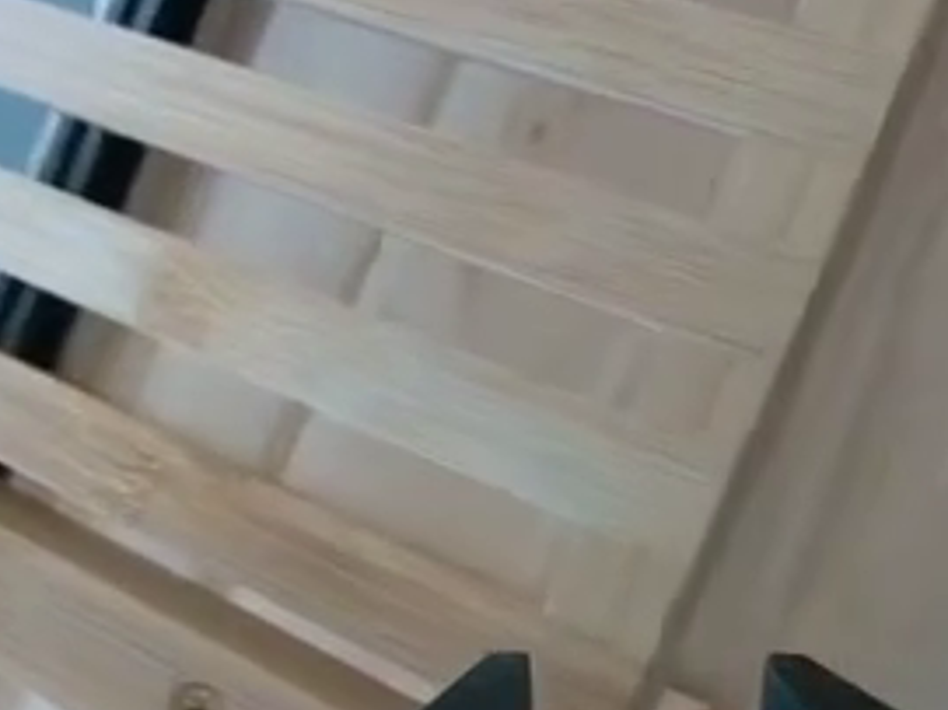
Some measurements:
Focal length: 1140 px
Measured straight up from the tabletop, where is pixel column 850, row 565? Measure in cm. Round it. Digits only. 0
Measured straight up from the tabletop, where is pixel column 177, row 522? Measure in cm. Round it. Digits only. 17
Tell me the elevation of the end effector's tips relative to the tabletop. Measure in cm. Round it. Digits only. 20
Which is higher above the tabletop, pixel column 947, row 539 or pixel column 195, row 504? pixel column 195, row 504
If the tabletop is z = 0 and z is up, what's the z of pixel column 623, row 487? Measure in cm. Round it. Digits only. 17
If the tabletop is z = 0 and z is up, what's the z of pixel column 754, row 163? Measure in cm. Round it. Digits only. 17
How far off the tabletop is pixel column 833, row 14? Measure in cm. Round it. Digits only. 17
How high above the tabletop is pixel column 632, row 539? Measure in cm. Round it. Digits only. 17
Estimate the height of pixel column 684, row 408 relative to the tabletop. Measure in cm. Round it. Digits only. 17
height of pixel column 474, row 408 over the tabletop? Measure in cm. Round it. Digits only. 17
